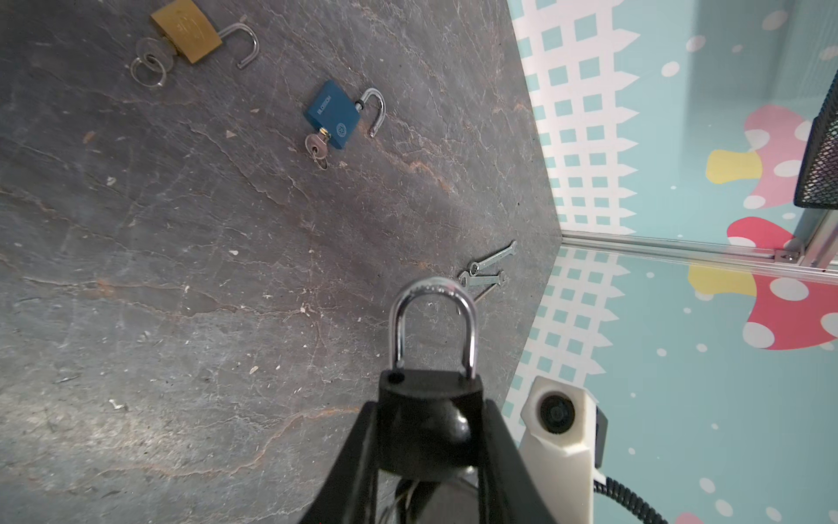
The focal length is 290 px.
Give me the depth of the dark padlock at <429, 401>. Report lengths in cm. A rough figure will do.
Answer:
Approx. 8 cm
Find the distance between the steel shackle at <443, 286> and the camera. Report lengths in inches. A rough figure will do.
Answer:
Approx. 4 in
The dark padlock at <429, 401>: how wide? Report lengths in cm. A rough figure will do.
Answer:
Approx. 3 cm
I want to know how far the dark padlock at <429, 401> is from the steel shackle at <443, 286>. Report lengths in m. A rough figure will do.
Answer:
Approx. 0.04 m
